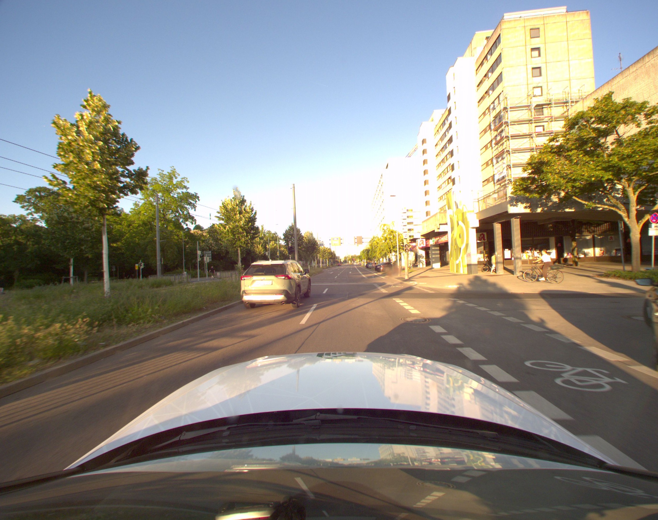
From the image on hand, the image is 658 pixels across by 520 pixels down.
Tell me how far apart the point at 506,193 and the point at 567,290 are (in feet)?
30.8

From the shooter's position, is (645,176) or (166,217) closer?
(645,176)

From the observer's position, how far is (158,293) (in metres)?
7.50

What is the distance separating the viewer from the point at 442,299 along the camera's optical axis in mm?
9253

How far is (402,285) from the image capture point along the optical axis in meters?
16.3

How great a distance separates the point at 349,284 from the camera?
17.5 meters

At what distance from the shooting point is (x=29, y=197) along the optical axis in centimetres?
5952

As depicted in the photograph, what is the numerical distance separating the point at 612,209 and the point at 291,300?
2202 cm

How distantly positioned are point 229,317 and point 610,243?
123 ft

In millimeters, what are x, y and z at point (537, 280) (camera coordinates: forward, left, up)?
(13499, -11185, -1208)

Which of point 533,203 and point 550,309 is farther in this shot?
point 533,203

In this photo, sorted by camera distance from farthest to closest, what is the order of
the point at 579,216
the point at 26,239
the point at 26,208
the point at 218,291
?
the point at 26,208
the point at 26,239
the point at 579,216
the point at 218,291

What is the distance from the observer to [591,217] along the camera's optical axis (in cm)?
1968

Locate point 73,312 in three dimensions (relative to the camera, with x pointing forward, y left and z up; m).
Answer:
(5.48, 5.80, -1.18)

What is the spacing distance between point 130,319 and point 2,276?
48814 mm

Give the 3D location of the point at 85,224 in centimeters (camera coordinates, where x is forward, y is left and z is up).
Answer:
(1752, 1767, 237)

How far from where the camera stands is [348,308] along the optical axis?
7.85m

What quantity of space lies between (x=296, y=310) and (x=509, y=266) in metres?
26.7

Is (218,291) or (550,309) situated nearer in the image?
(550,309)

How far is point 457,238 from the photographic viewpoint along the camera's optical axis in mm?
24131

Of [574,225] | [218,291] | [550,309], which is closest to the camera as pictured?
[550,309]

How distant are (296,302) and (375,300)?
3.11 m

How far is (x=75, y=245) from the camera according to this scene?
17.4 m
